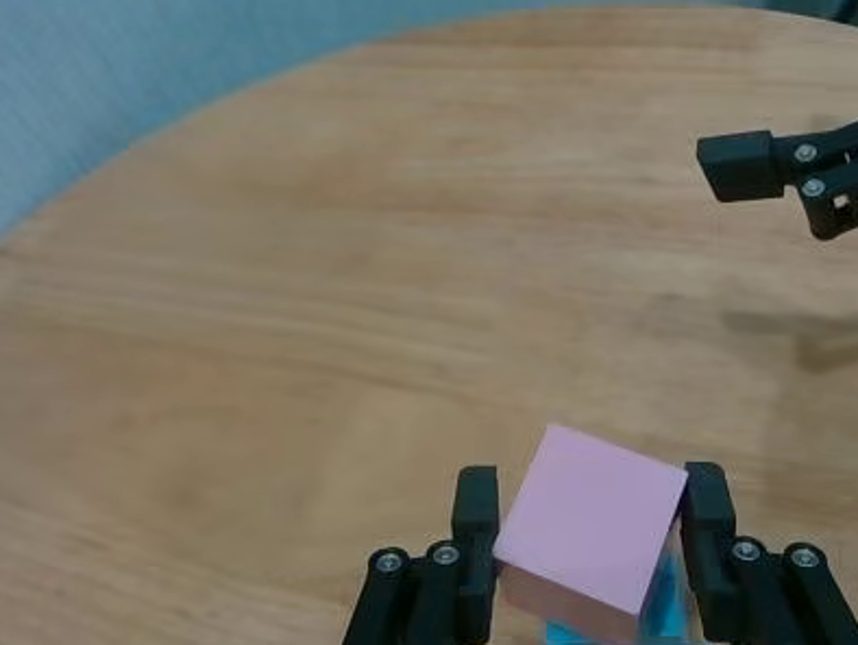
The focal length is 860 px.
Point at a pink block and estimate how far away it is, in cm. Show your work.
Pixel: (582, 537)
Edge pixels: (556, 619), (618, 447)
Span in the image = √((618 − 556)² + (619 − 447)²) = 183 px
Physical span ≈ 3.6 cm
Depth = focal length × physical span ÷ span in the image = 860 × 3.6 ÷ 183 = 16.9 cm
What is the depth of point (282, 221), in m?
0.380
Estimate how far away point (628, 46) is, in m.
0.407
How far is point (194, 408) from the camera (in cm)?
32.3
